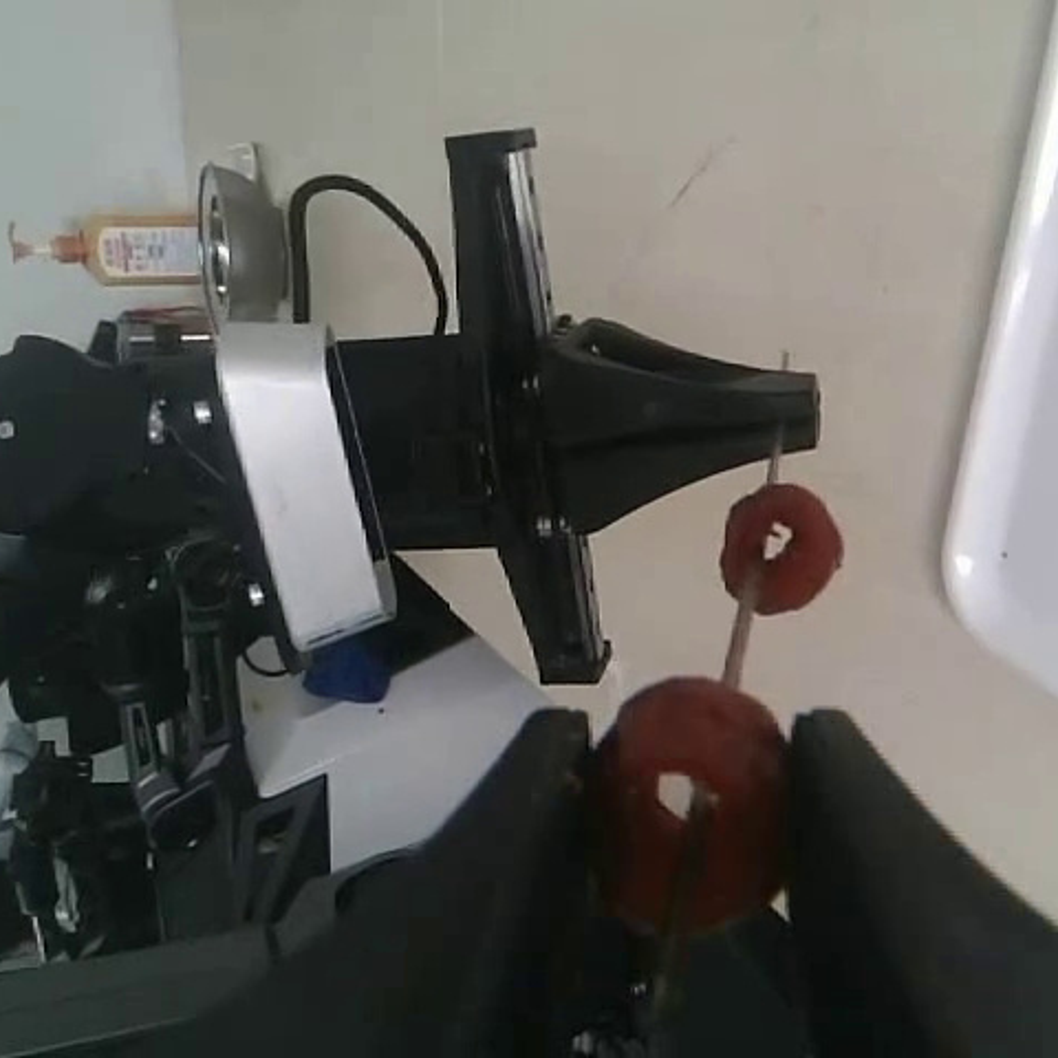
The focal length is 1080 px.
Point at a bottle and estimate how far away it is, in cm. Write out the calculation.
Pixel: (124, 247)
Edge pixels: (103, 214), (105, 282)
Span in the image = √((105 − 103)² + (282 − 214)²) = 68 px
Real span ≈ 8.8 cm
Distance from the camera = focal length × real span / span in the image = 1080 × 8.8 / 68 = 139.8 cm
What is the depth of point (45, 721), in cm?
235.4
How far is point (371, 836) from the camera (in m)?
1.389
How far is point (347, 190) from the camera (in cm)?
106.3
